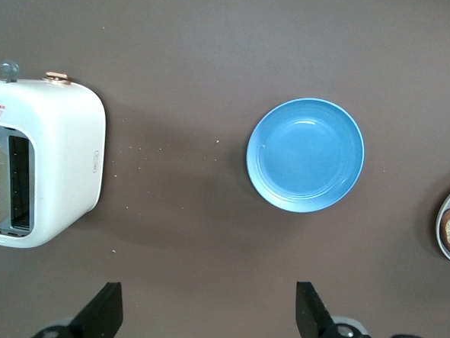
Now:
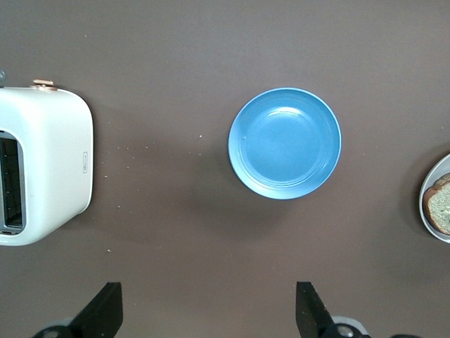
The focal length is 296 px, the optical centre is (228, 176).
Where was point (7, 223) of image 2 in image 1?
[13, 224]
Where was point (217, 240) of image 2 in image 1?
[226, 248]
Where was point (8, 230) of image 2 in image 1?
[14, 231]
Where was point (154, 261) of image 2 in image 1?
[160, 264]
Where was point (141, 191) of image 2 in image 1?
[151, 193]
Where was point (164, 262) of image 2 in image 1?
[169, 267]
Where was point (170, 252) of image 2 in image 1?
[177, 256]
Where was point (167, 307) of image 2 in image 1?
[170, 310]
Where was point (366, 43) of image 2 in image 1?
[399, 57]
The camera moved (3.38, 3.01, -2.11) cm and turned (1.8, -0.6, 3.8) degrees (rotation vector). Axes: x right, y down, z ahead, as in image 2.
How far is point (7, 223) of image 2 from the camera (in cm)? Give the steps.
Same point in image 1: (13, 224)
Lens distortion: small
With the camera's turn undone = (13, 224) rotated by (-1.8, 0.6, -3.8) degrees = (20, 247)
Parallax in y = 247 − 223 = 24 px
Pixels from centre = 247 − 176 = 71 px
Depth = (focal length × move down − pixels from centre × move ahead) ÷ parallax = (296 × 3.01 − 71 × (-2.11)) ÷ 24 = (890.96 − (-149.81)) ÷ 24 = 1040.77 ÷ 24 = 43.4 cm
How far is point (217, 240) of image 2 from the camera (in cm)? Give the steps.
Same point in image 1: (226, 248)
Lens distortion: small
With the camera's turn undone = (226, 248) rotated by (-1.8, 0.6, -3.8) degrees = (234, 258)
Parallax in y = 258 − 240 = 18 px
Pixels from centre = 258 − 176 = 82 px
Depth = (focal length × move down − pixels from centre × move ahead) ÷ parallax = (296 × 3.01 − 82 × (-2.11)) ÷ 18 = (890.96 − (-173.02)) ÷ 18 = 1063.98 ÷ 18 = 59.1 cm
